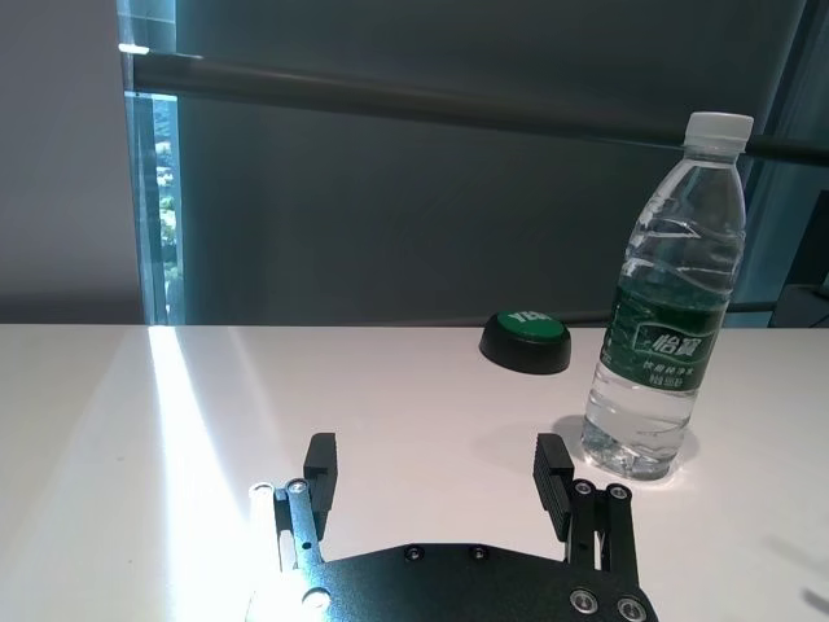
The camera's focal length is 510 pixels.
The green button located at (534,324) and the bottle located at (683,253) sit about 0.21 m from each other.
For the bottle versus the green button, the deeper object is the green button.
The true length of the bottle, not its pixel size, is 0.23 m.
